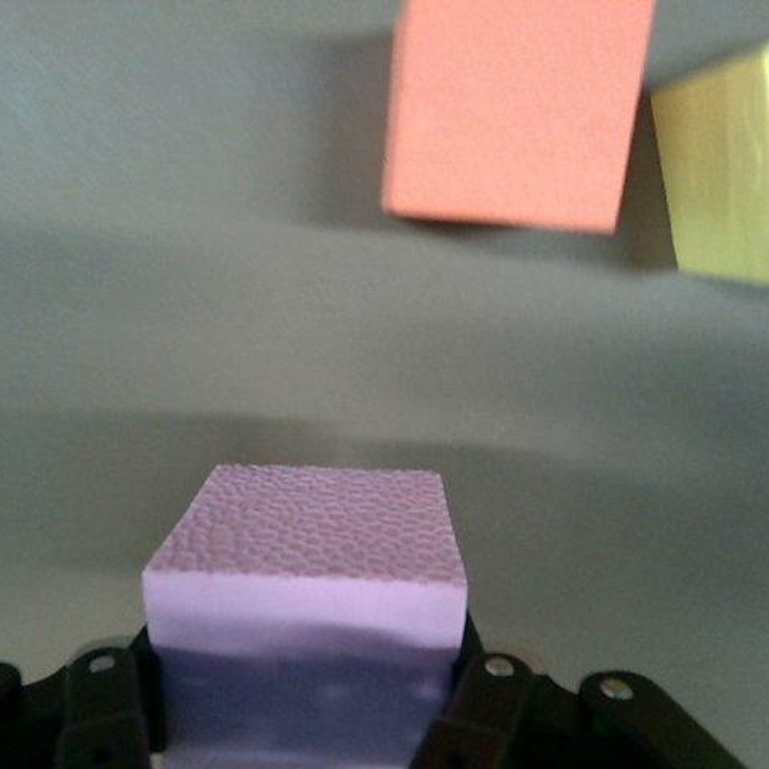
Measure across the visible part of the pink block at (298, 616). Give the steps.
Actual size ≈ 5.9 cm
Edge pixels: (148, 616), (465, 616)
Apparent size = 465 − 148 = 317 px
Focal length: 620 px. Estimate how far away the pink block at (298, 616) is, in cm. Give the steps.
Depth = focal length × actual size ÷ apparent size = 620 × 5.9 ÷ 317 = 11.5 cm
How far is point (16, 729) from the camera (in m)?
0.102
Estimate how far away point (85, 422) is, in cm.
23.6
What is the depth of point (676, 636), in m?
0.271
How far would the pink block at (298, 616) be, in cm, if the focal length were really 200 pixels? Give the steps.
Depth = focal length × actual size ÷ apparent size = 200 × 5.9 ÷ 317 = 3.7 cm
